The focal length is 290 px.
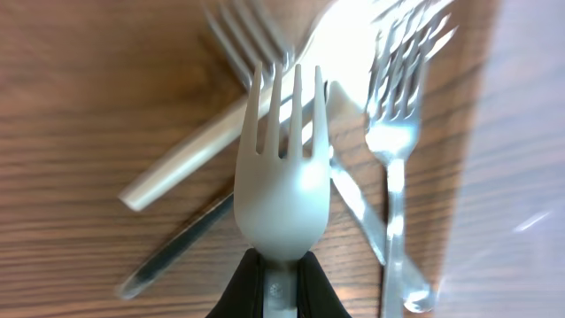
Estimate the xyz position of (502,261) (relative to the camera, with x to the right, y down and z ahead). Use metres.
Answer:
(0.127, 0.059, 0.163)

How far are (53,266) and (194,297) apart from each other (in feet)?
0.246

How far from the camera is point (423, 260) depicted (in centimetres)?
16.0

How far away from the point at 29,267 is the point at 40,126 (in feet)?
0.254

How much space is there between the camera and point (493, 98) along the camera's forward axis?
0.446 feet

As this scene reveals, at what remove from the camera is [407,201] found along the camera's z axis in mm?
149

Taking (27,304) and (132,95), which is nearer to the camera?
(132,95)

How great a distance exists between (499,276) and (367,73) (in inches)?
5.70

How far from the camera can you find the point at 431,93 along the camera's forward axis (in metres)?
0.134

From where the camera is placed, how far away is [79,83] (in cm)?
12.6

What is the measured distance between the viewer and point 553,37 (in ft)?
0.424

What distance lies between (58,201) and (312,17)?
14.8cm

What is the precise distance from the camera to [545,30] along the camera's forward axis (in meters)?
0.128

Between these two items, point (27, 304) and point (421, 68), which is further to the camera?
point (27, 304)

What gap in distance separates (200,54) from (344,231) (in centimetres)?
11.2

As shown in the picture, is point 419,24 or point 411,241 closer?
point 419,24

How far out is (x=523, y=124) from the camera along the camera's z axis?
0.461ft

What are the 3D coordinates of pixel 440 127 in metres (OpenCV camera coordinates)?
(0.077, -0.016, 0.139)

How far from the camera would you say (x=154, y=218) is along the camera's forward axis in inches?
5.71

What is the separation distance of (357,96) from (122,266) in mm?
149

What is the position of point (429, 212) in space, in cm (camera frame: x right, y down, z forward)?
(7.9, 2.8, 15.2)
